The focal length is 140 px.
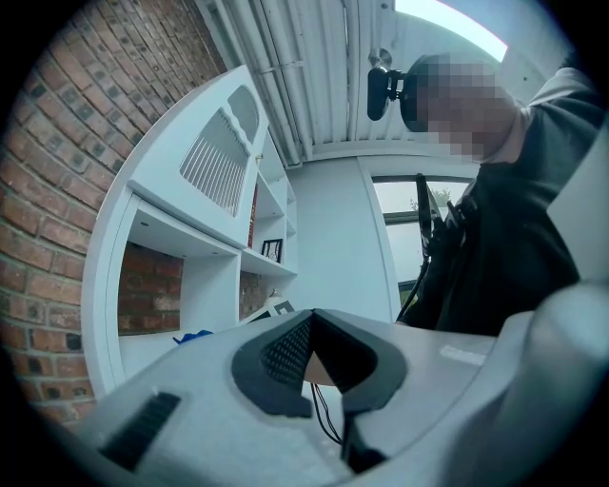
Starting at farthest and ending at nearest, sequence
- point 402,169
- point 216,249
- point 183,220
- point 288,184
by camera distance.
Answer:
point 402,169
point 288,184
point 216,249
point 183,220

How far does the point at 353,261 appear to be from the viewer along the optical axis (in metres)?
1.293

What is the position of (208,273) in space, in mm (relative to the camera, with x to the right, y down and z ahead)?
(-280, 90, 359)

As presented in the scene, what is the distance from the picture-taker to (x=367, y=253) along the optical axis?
1.297 meters

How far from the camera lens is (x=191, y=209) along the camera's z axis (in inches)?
8.15

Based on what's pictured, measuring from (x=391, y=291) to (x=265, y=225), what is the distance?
1.193 m

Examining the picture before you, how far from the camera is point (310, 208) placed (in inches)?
60.29

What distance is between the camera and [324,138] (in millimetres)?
1640

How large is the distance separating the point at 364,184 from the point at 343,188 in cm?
26.1

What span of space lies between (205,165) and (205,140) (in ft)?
0.202

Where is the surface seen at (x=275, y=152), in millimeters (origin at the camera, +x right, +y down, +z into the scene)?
(-187, -526, 757)

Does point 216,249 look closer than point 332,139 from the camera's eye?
Yes

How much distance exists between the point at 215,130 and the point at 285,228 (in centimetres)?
62.0

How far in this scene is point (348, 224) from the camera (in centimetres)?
141.9

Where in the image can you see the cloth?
(191,336)

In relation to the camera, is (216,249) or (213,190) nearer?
(213,190)

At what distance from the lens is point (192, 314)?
1.082 feet

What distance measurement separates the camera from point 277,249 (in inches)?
30.07
